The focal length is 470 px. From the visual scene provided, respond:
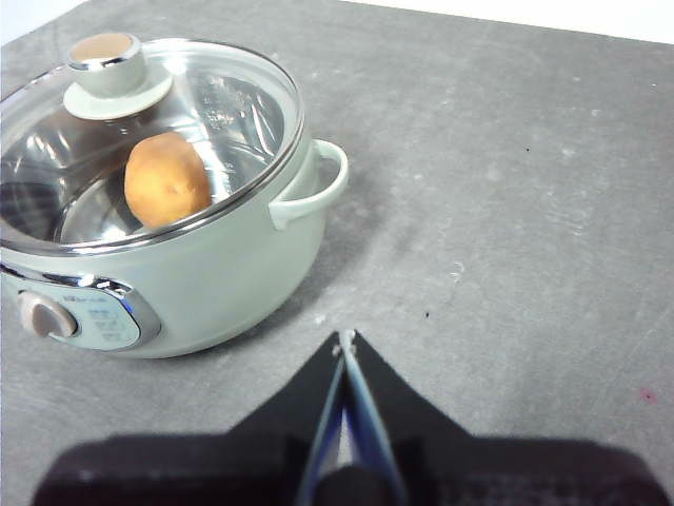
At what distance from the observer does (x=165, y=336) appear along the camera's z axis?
0.319 meters

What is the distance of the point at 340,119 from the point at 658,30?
440 millimetres

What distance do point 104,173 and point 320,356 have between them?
0.367m

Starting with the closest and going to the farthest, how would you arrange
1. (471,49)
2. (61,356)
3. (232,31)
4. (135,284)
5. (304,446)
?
(304,446)
(135,284)
(61,356)
(471,49)
(232,31)

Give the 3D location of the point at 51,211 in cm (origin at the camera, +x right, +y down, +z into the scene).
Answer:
(-23.1, -3.2, 37.5)

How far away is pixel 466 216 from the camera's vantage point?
44.7 centimetres

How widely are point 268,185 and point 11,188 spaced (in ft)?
0.651

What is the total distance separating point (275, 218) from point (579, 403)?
241 millimetres

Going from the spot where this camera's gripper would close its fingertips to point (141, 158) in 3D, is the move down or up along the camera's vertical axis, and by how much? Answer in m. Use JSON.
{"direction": "up", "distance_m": 0.095}

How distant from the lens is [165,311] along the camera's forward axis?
302mm

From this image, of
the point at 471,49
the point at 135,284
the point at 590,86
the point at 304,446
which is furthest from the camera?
the point at 471,49

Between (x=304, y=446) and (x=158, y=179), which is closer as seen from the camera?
(x=304, y=446)

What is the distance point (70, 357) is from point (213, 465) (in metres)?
0.383

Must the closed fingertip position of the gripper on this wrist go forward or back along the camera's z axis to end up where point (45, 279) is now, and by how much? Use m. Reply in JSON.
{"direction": "forward", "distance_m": 0.142}

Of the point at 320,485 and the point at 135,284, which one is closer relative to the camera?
the point at 320,485

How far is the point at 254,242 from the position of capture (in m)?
0.305

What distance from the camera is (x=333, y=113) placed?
0.574 m

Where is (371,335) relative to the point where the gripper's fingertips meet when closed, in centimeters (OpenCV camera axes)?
(2.0, 4.0, 23.8)

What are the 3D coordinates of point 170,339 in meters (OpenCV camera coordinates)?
(-0.118, 0.060, 0.322)

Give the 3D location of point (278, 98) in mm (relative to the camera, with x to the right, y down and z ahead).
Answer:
(-52, -119, 370)

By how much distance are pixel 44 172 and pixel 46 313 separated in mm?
142

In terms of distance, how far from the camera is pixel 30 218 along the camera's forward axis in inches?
13.74

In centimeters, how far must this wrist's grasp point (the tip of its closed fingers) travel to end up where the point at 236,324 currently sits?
22.2

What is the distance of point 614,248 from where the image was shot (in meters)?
0.410

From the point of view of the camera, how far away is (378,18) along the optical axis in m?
0.733

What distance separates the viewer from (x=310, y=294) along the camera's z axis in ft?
1.314

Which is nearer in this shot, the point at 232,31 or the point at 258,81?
the point at 258,81
